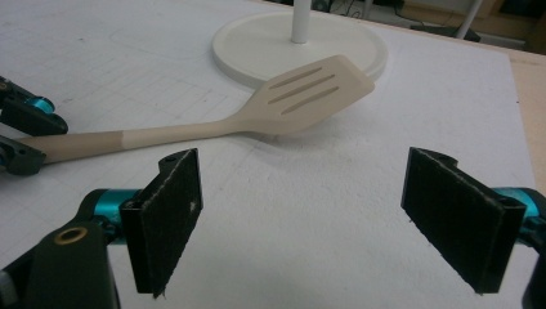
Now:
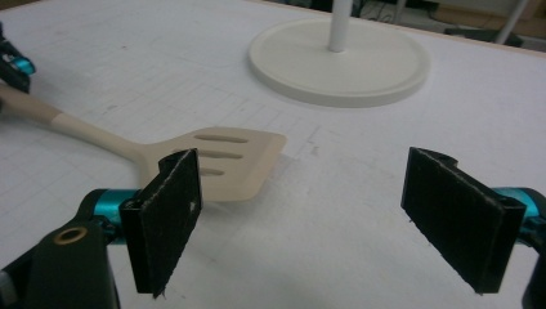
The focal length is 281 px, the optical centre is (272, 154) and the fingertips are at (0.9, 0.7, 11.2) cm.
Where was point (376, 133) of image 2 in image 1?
[335, 120]
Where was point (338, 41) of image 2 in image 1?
[299, 33]
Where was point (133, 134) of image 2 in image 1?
[91, 126]
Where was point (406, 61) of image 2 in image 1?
[365, 52]
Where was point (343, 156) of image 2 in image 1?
[303, 142]
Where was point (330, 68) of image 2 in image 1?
[293, 59]
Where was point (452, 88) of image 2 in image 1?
[407, 76]
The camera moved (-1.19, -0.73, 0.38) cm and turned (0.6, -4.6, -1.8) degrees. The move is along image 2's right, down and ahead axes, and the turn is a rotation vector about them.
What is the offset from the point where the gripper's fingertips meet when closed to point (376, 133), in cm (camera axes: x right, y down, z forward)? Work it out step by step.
In image 1: (335, 120)
Lens distortion: small
With the camera's turn undone = (335, 120) rotated by (-0.6, 4.6, 1.8) degrees = (360, 125)
Shift in x = 360 - 376 = -16 px
Pixels from centre = 360 - 272 = 88 px
Depth = (focal length × move right - pixels from centre × move ahead) / shift = (281 × (-1.19) - 88 × 0.38) / (-16) = (-334.39 - 33.44) / (-16) = -367.83 / (-16) = 23.0 cm
Right of the camera = (x - centre x) × depth / focal length = (376 - 272) × 23.0 / 281 = 8.5 cm
Down from the camera = (y - centre y) × depth / focal length = (133 - 154) × 23.0 / 281 = -1.7 cm
From the fingertips = (right, down, depth) - fingertips = (8.5, -1.7, 23.0) - (0.9, 0.7, 11.2) = (7.6, -2.4, 11.8) cm
Between the fingers? no
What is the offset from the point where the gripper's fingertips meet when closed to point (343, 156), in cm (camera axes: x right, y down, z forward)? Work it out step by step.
In image 1: (303, 142)
Lens distortion: small
With the camera's turn undone = (303, 142) rotated by (-0.6, 4.6, 1.8) degrees = (326, 146)
Shift in x = 326 - 343 = -17 px
Pixels from centre = 326 - 272 = 54 px
Depth = (focal length × move right - pixels from centre × move ahead) / shift = (281 × (-1.19) - 54 × 0.38) / (-17) = (-334.39 - 20.52) / (-17) = -354.91 / (-17) = 20.9 cm
Right of the camera = (x - centre x) × depth / focal length = (343 - 272) × 20.9 / 281 = 5.3 cm
Down from the camera = (y - centre y) × depth / focal length = (156 - 154) × 20.9 / 281 = 0.1 cm
From the fingertips = (right, down, depth) - fingertips = (5.3, 0.1, 20.9) - (0.9, 0.7, 11.2) = (4.4, -0.6, 9.7) cm
Between the fingers? no
